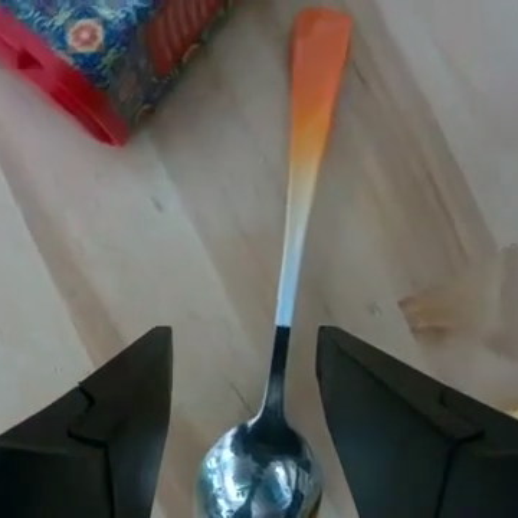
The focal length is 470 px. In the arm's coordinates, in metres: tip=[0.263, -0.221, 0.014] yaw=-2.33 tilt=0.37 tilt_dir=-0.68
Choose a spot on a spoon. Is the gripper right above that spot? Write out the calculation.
Spoon: at (288, 288)
Where the gripper would land: (243, 329)
Offset right in the picture ≈ 0.012 m
Offset up in the picture ≈ 0.012 m
Picture right, in the arm's axes = (cos(yaw), sin(yaw)) = (cos(-2.33), sin(-2.33)) = (-0.688, -0.725)
Picture up, in the arm's axes = (-sin(yaw), cos(yaw)) = (0.725, -0.688)
Move = offset right × picture right + offset up × picture up = 0.012 × (-0.688, -0.725) + 0.012 × (0.725, -0.688) = (0.000, -0.017) m
New position = tip + move = (0.263, -0.221) + (0.000, -0.017) = (0.263, -0.238) m
Length of the move = √(0.000² + (-0.017)²) = 0.017 m
Lined up (within 0.02 m)? 0.017 < 0.02, so yes
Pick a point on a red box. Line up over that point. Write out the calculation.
Red box: at (107, 52)
Where the gripper would land: (243, 329)
Offset right in the picture ≈ -0.031 m
Offset up in the picture ≈ 0.063 m
Picture right, in the arm's axes = (cos(yaw), sin(yaw)) = (cos(-2.33), sin(-2.33)) = (-0.688, -0.725)
Picture up, in the arm's axes = (-sin(yaw), cos(yaw)) = (0.725, -0.688)
Move = offset right × picture right + offset up × picture up = -0.031 × (-0.688, -0.725) + 0.063 × (0.725, -0.688) = (0.067, -0.021) m
New position = tip + move = (0.263, -0.221) + (0.067, -0.021) = (0.330, -0.242) m
Length of the move = √(0.067² + (-0.021)²) = 0.070 m
Lined up before the move (within 0.02 m)? 0.070 ≥ 0.02, so no
